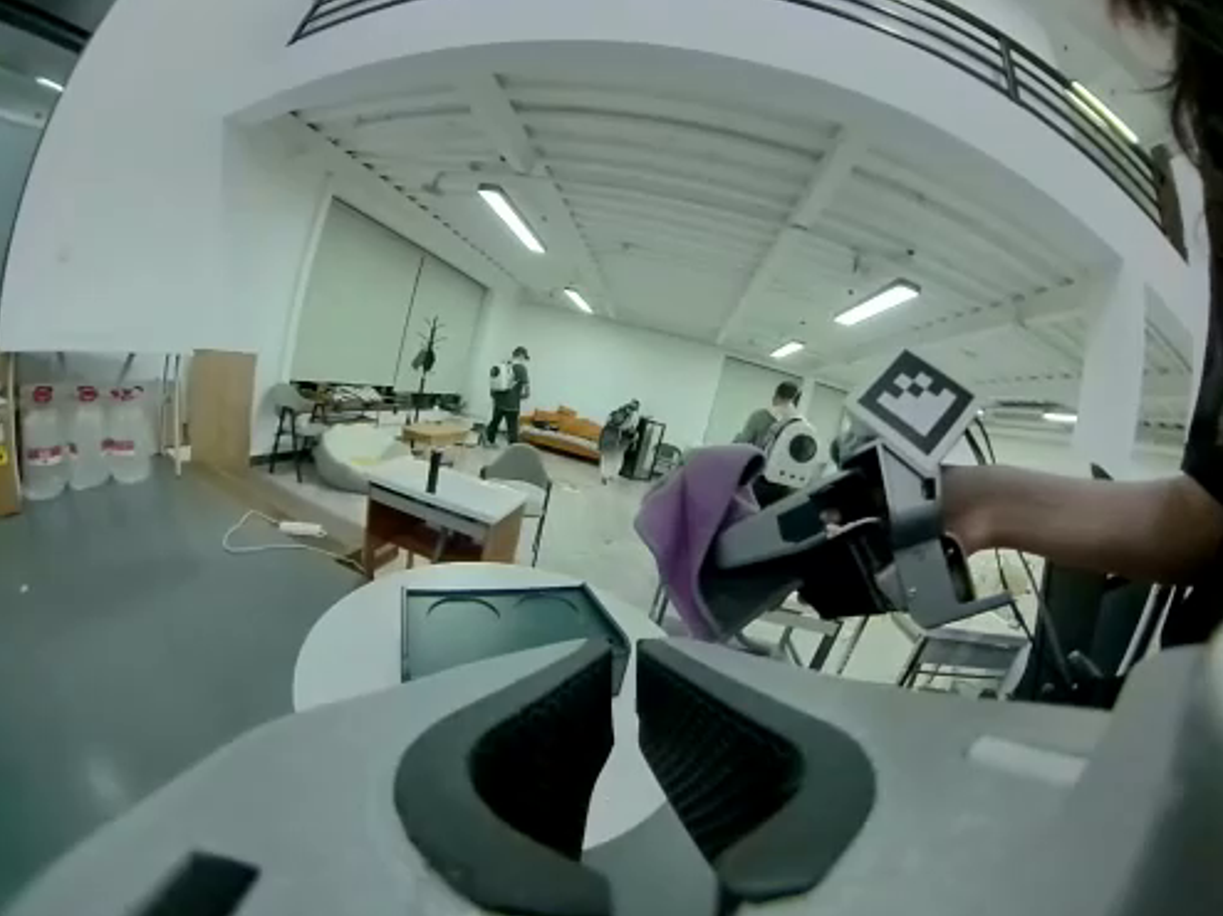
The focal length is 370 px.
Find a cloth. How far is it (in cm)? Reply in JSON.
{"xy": [704, 498], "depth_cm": 24.0}
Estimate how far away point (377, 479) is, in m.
1.35
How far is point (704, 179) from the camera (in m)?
2.20
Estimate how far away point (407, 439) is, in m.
3.81
